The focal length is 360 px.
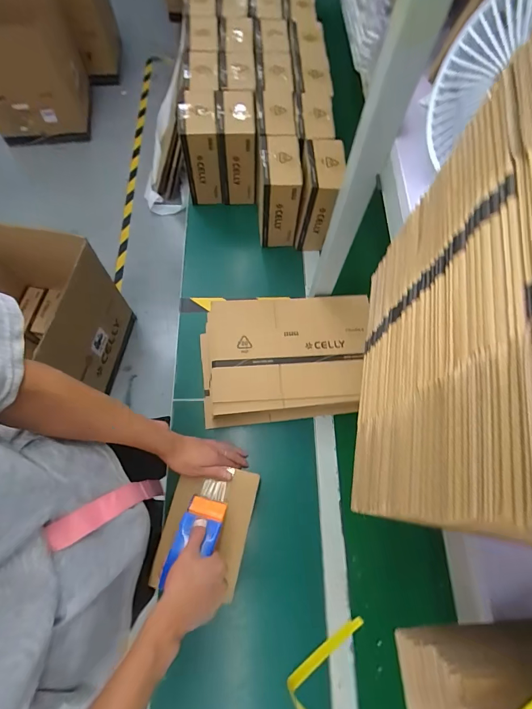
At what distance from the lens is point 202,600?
45.1 cm

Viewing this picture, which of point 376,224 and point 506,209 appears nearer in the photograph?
point 506,209

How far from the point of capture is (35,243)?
1293 millimetres

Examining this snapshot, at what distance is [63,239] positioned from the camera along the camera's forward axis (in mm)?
1252

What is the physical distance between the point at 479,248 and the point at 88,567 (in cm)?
48.3

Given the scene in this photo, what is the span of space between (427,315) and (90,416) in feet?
1.338

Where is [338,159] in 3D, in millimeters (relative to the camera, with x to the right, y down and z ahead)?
(160, -428, 787)

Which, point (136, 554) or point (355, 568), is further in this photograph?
point (355, 568)

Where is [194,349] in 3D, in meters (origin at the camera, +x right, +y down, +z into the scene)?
(-0.164, -0.011, 0.825)

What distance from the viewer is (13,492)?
31.3 cm

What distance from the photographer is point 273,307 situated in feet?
2.548

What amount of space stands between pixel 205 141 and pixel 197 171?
3.58 inches

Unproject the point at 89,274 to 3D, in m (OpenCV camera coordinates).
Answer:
(-0.625, -0.283, 1.271)

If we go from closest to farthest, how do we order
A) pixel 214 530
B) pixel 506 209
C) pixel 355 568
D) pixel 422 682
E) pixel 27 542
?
pixel 506 209 < pixel 422 682 < pixel 27 542 < pixel 214 530 < pixel 355 568

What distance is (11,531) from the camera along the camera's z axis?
12.92 inches

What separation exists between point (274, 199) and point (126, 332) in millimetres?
1092

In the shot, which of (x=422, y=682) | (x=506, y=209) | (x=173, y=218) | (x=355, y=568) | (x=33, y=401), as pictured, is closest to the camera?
(x=506, y=209)

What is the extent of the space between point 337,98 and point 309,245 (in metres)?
0.321

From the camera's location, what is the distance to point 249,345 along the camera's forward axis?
2.375 feet

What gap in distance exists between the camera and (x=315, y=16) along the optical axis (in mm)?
1056

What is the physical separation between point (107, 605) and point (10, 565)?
0.143 metres

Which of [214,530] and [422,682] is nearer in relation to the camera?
[422,682]

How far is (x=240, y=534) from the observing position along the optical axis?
23.97 inches
